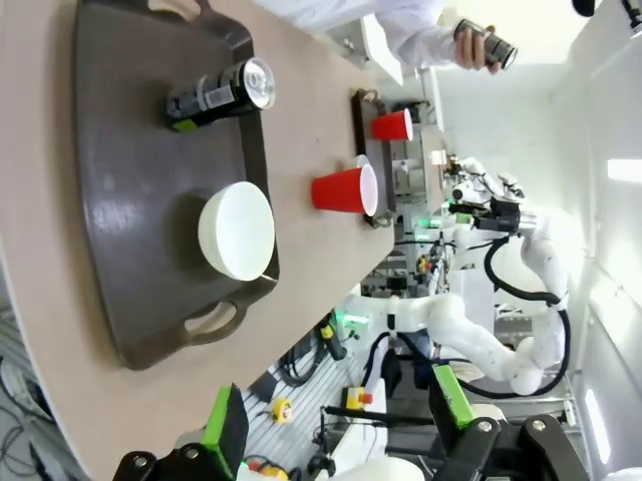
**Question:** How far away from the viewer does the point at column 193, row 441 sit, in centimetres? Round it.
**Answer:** ~10 centimetres.

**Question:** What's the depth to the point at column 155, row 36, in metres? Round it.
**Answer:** ~0.34 metres.

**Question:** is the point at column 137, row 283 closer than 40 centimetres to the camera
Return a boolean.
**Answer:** True

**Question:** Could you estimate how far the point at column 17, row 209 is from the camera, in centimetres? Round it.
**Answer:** ~22 centimetres.

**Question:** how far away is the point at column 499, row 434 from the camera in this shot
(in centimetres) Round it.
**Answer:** ~10 centimetres.

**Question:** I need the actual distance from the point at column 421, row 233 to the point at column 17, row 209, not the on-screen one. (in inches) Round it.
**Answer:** ~119 inches.

